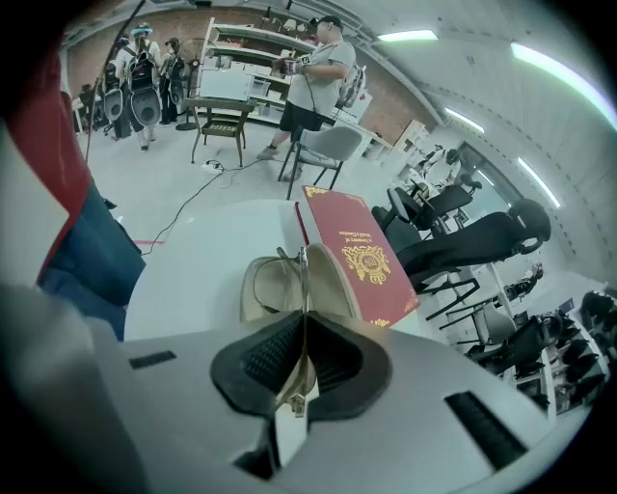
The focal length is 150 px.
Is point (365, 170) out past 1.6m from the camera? yes
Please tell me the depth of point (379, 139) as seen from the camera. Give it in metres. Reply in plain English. I'd estimate 3.35m.
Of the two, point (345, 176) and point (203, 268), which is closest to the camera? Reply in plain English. Point (203, 268) is closer.
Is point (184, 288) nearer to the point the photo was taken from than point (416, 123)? yes
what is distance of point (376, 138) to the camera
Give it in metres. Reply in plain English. Depth: 3.32m.
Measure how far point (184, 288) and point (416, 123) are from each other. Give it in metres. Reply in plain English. Somewhere around 5.76m.
